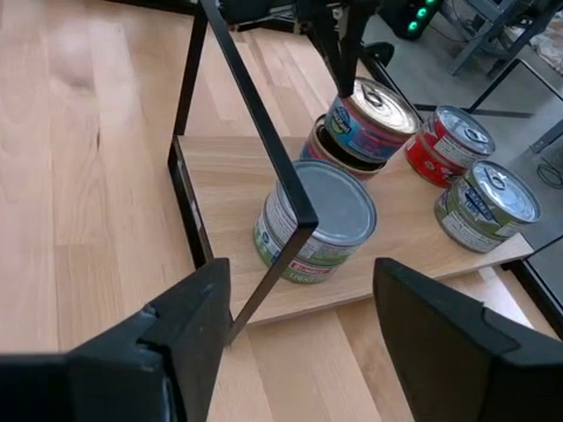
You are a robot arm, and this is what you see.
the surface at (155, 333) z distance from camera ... 6.3 centimeters
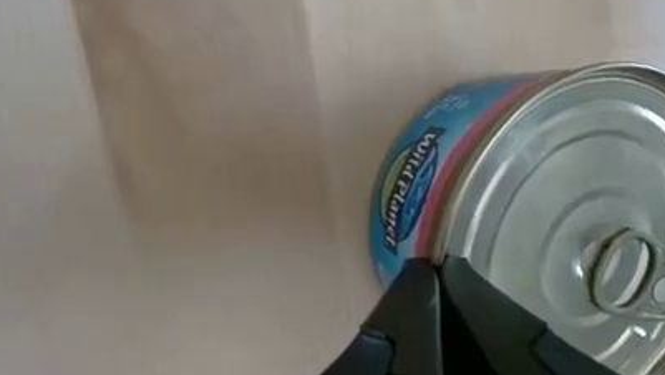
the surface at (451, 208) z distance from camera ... 11.0 centimeters
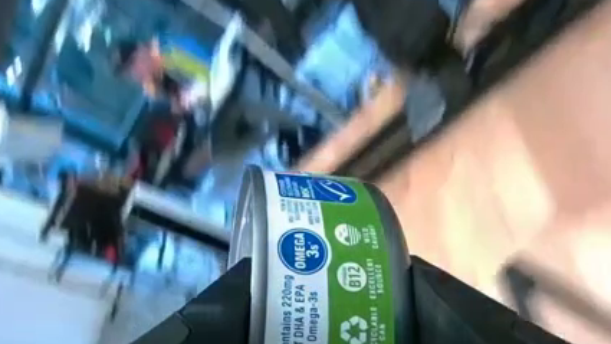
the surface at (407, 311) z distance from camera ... 8.9 centimeters
